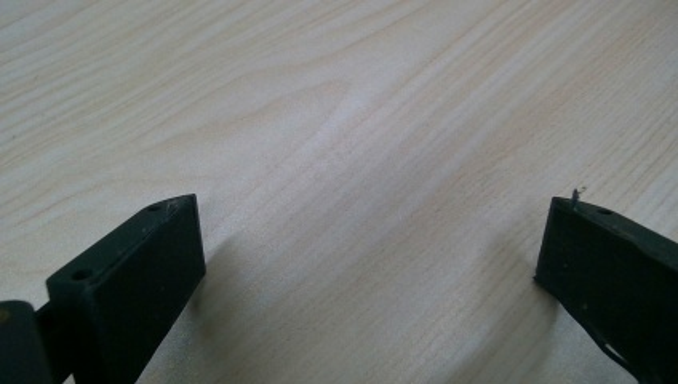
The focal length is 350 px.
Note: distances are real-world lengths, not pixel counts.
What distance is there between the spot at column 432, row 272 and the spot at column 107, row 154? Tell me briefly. Looks like 114 mm.
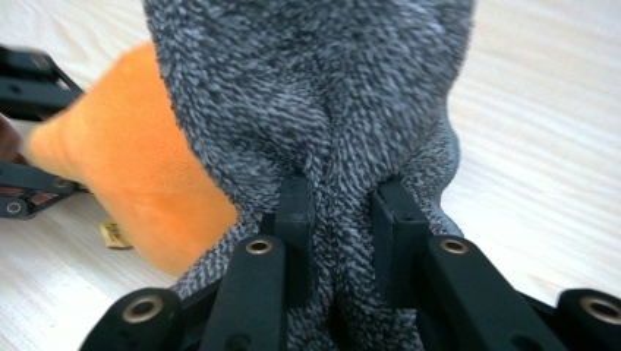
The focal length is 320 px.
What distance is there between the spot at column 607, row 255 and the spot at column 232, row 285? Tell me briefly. Looks like 228 mm.
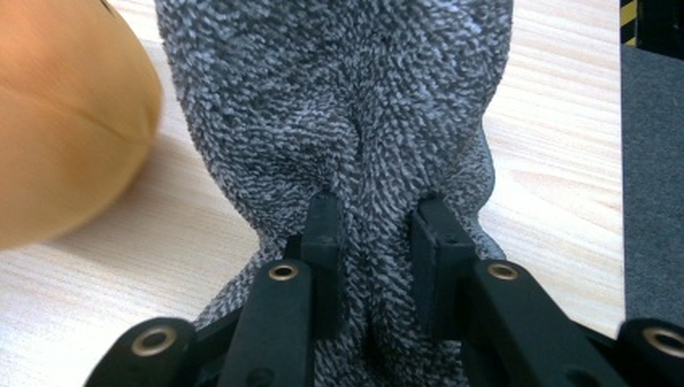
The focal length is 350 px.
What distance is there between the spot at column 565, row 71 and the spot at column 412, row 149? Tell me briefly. Looks like 187 mm.
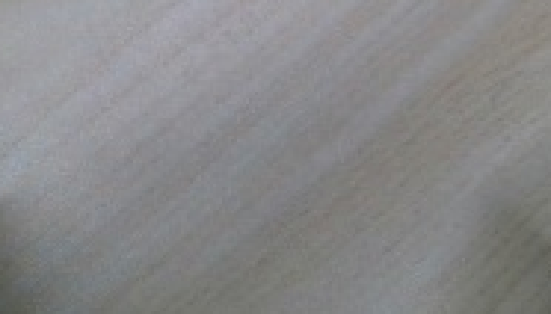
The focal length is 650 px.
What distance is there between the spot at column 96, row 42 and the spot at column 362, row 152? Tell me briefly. Looks like 51 mm.
